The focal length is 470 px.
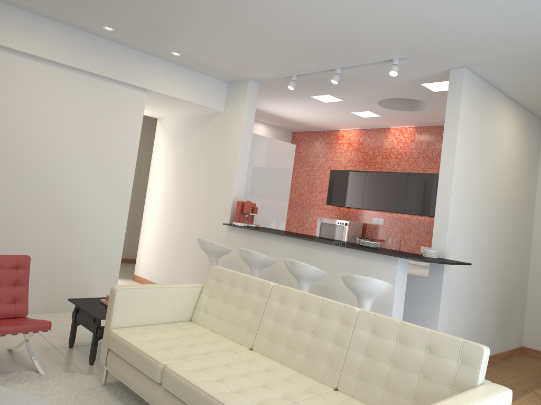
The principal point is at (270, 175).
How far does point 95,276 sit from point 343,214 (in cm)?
471

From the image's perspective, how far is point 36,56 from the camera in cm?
500

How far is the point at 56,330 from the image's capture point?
15.2 ft

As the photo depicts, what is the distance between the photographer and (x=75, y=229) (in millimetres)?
5387

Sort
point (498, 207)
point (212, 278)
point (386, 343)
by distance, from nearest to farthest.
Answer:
point (386, 343) → point (212, 278) → point (498, 207)

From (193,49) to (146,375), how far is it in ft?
12.0

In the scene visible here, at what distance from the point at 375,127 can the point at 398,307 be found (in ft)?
15.3

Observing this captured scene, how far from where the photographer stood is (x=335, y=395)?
8.94 ft

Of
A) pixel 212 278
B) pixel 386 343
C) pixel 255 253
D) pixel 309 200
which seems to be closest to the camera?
pixel 386 343

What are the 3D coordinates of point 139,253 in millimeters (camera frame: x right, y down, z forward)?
(-2180, 1319, 7797)

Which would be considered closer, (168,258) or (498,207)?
(498,207)

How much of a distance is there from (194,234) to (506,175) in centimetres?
421

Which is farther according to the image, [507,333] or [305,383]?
[507,333]

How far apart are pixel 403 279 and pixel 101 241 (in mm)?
3495

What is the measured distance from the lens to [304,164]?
9652 mm

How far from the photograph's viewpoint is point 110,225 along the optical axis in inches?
223

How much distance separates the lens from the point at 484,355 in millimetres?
2358

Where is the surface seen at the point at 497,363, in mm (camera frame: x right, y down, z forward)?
(2736, 2273, 5640)

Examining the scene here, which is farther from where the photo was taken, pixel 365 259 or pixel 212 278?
pixel 365 259

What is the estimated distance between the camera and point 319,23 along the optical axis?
13.9ft

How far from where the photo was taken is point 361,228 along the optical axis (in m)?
8.30

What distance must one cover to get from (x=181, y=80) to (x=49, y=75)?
163 cm

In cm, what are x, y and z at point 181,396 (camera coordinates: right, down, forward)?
(-51, 128, 269)
